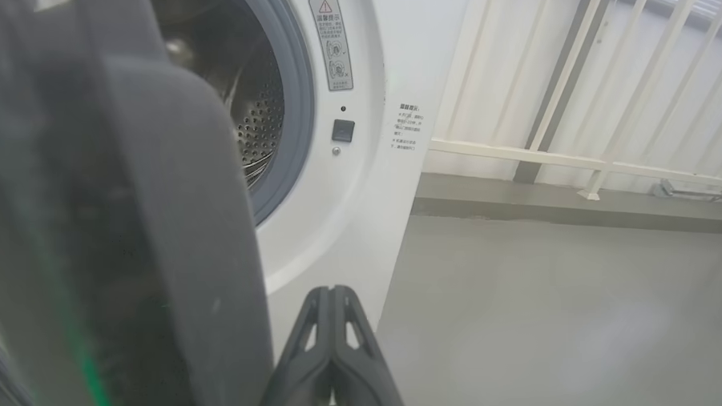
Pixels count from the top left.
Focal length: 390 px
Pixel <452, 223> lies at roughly 53.1 in from the camera.
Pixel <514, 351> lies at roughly 32.3 in from the camera.
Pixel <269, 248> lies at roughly 17.7 in from the camera.
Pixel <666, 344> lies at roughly 36.7 in from the camera.
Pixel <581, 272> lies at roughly 46.6 in from the camera.
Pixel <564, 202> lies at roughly 59.6 in from the camera.
